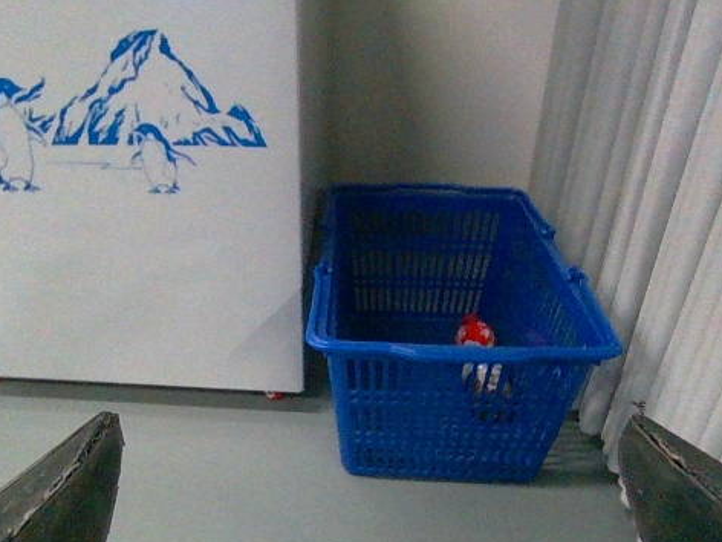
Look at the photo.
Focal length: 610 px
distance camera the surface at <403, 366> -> 0.697 meters
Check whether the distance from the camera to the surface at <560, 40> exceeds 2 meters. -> no
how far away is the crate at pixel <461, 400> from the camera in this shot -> 0.729 meters
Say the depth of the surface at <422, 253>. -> 1.056 meters
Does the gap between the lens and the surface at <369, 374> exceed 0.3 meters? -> yes
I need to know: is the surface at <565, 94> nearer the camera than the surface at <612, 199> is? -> no
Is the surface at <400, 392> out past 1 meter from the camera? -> no
